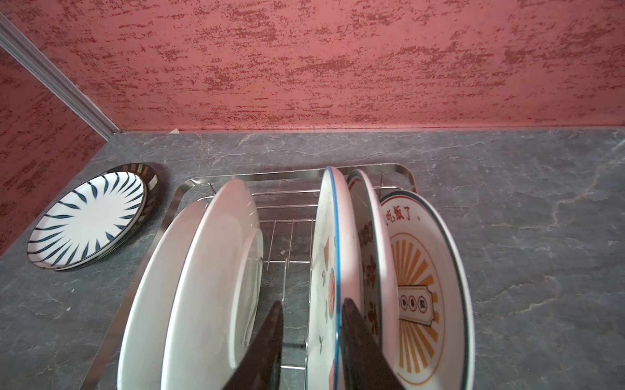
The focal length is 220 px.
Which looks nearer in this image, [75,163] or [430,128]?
[430,128]

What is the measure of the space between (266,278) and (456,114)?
447 mm

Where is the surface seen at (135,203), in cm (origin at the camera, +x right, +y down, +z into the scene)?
(-33.6, 2.6, 42.7)

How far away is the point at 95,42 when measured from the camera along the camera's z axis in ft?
1.481

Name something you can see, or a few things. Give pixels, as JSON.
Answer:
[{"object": "watermelon plate", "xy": [323, 257]}]

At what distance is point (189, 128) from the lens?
60.4 centimetres

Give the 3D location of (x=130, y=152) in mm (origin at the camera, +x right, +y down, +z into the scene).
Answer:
(-461, -90, 567)

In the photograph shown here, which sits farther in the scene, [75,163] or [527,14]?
[75,163]

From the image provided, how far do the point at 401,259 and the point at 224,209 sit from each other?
0.158m

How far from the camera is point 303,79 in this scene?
424 millimetres

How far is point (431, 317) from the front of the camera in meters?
0.157

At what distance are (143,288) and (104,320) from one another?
287 millimetres

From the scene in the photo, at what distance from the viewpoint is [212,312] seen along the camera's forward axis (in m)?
0.142

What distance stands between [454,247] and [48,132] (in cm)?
85.3

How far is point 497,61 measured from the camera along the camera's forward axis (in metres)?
0.342

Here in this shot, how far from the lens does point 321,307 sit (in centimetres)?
19.2

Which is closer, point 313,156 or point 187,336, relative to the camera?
point 187,336

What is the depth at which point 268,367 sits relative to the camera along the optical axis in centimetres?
6.5
